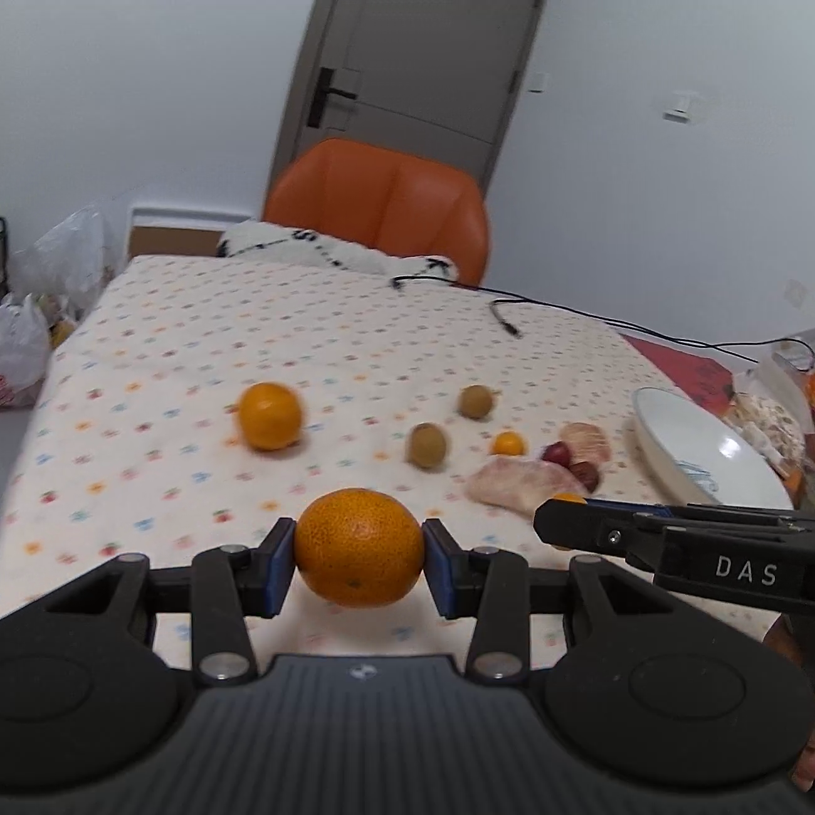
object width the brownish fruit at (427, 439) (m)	0.024
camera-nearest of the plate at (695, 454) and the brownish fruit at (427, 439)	brownish fruit
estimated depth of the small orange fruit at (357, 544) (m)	0.131
